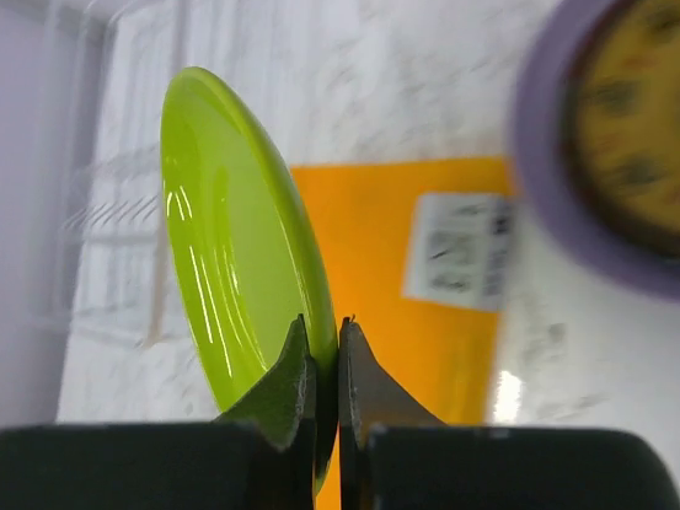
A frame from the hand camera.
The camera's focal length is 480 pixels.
### Find the real distance, not the image one, between the spot at pixel [79, 118] and the spot at pixel [119, 375].
A: 41.9 cm
B: 70.7 cm
A: 41.9 cm

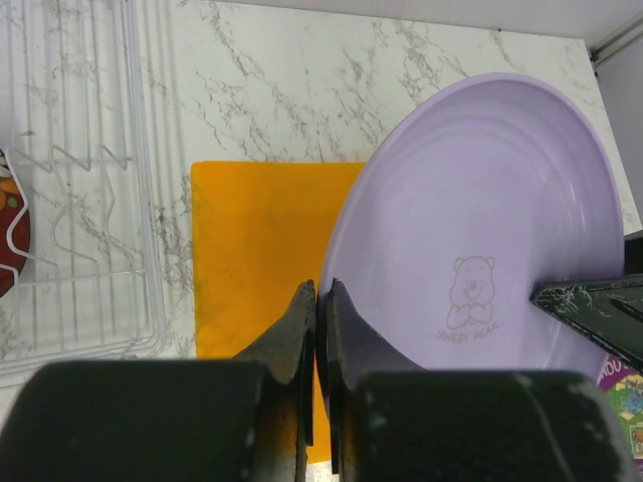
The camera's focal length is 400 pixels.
### Find the real distance, not the image one, between the spot at pixel [521, 116] and the spot at pixel [520, 414].
A: 36.0 cm
B: 9.2 cm
C: 4.7 cm
D: 18.2 cm
D: 18.2 cm

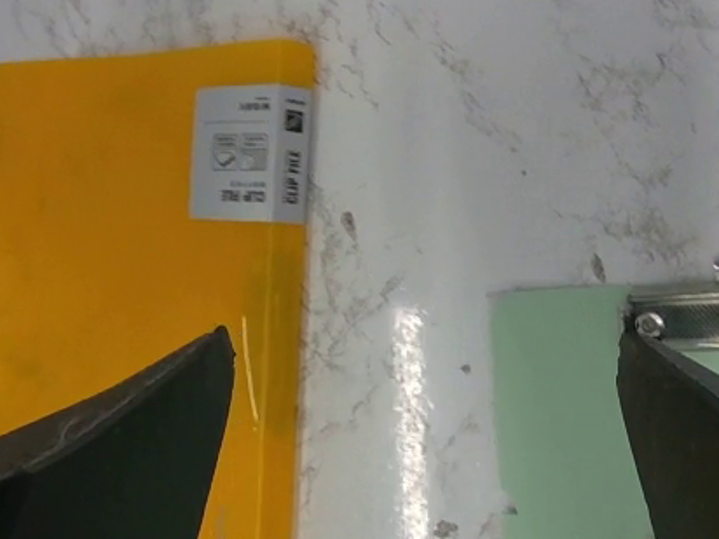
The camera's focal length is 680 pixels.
### Find the real distance, not the image one, between the spot at pixel [711, 334] and the spot at pixel [683, 138].
A: 19.0 cm
B: 89.7 cm
C: 41.3 cm
D: 8.7 cm
D: 8.7 cm

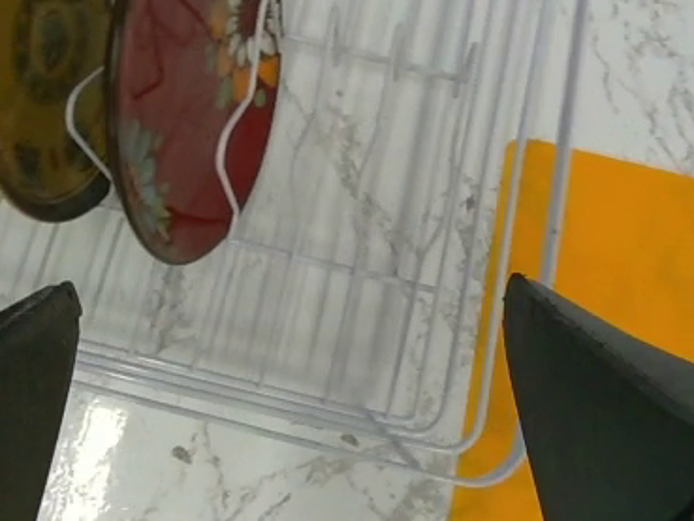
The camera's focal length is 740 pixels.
### Find the real distance, not the image one, between the spot at pixel [548, 78] and the spot at pixel [425, 292].
A: 9.6 cm
B: 14.2 cm
C: 21.2 cm
D: 6.4 cm
B: 14.2 cm

